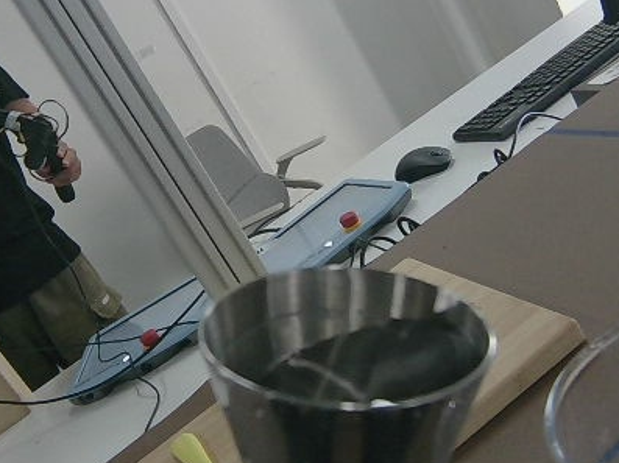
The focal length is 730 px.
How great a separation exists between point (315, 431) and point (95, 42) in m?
0.55

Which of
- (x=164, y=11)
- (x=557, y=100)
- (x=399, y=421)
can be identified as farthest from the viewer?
(x=164, y=11)

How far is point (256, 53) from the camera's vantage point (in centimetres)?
267.1

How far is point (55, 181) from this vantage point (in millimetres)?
1408

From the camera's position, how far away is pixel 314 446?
169 millimetres

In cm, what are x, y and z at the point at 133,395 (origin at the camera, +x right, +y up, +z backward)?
(-26.6, -24.7, -110.2)

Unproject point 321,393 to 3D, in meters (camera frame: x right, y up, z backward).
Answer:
(0.004, -0.047, -0.215)

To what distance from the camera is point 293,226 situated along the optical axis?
1286mm

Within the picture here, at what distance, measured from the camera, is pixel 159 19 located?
2.52 meters

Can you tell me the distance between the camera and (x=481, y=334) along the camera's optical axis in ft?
0.66

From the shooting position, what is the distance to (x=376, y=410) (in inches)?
6.49

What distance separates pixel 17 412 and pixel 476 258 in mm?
926

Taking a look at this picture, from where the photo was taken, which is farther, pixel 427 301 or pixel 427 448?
pixel 427 301

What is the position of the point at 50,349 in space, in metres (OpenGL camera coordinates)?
(-0.589, -0.270, -1.648)

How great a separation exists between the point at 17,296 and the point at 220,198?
1.09 meters

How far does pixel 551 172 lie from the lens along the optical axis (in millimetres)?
754

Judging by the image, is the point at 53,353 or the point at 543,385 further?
the point at 53,353

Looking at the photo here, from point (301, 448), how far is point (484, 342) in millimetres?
58

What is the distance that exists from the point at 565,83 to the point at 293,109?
1617mm

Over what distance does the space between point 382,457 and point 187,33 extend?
8.336 feet

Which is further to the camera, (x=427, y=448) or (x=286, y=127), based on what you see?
(x=286, y=127)

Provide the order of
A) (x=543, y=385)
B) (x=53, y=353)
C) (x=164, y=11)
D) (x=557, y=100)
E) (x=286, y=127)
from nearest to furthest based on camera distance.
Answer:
(x=543, y=385)
(x=557, y=100)
(x=53, y=353)
(x=164, y=11)
(x=286, y=127)

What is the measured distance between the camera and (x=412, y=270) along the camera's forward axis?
2.252ft
